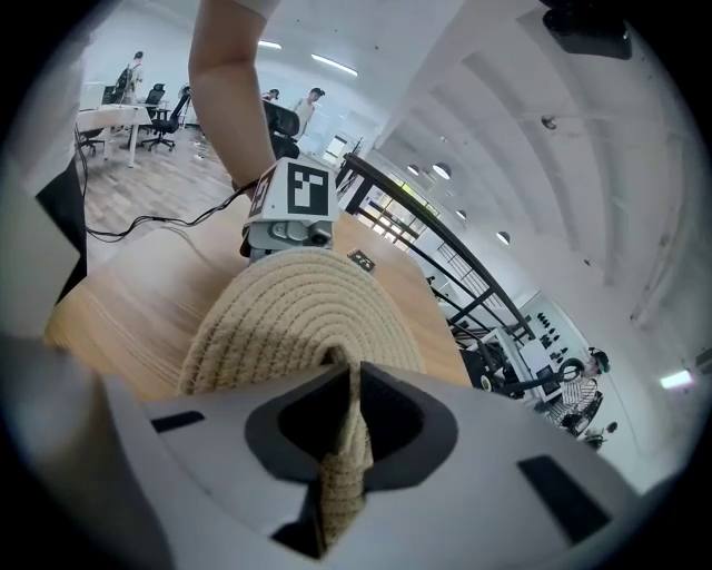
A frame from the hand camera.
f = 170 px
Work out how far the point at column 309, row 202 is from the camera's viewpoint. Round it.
16 centimetres
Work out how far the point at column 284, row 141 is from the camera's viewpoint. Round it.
81 centimetres
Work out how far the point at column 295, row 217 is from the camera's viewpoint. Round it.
16 centimetres
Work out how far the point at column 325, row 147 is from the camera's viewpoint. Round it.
419 centimetres
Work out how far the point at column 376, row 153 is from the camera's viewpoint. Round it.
603 centimetres
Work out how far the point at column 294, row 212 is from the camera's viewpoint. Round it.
15 centimetres
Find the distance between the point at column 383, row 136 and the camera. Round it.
374 centimetres
